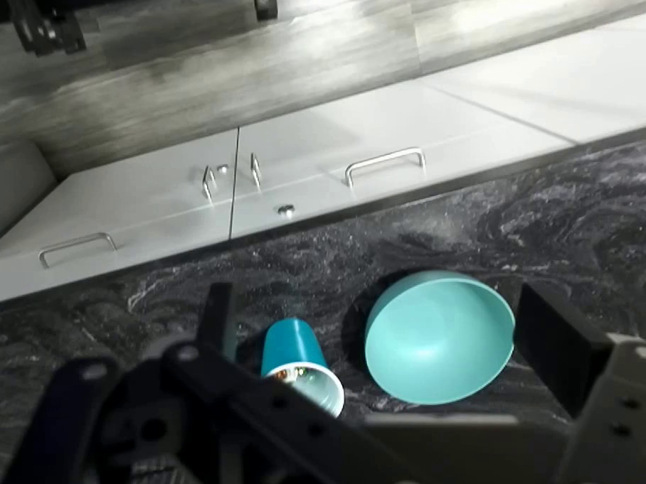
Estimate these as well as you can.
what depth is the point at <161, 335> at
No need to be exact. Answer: Roughly 25 inches from the viewpoint.
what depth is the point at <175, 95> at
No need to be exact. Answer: Roughly 53 inches from the viewpoint.
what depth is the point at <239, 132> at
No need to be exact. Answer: Roughly 51 inches from the viewpoint.
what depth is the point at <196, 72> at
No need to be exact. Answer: Roughly 52 inches from the viewpoint.
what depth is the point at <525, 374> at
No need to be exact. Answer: Roughly 29 inches from the viewpoint.
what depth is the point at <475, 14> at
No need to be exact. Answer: Roughly 53 inches from the viewpoint.
